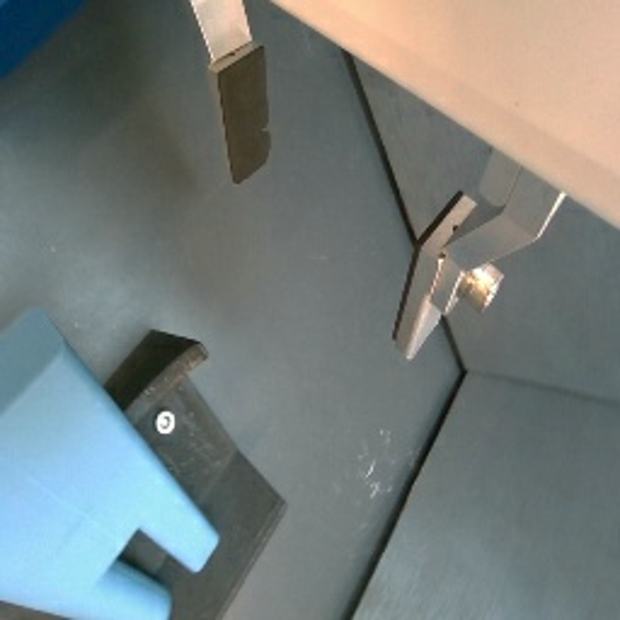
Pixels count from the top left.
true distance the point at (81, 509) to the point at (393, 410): 26.2 centimetres
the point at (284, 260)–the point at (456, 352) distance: 21.7 centimetres
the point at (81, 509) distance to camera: 11.9 centimetres
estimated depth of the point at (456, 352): 38.6 centimetres
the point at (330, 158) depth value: 28.9 centimetres
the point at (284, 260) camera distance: 26.5 centimetres
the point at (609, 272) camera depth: 32.6 centimetres
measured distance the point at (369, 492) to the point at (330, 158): 20.7 centimetres
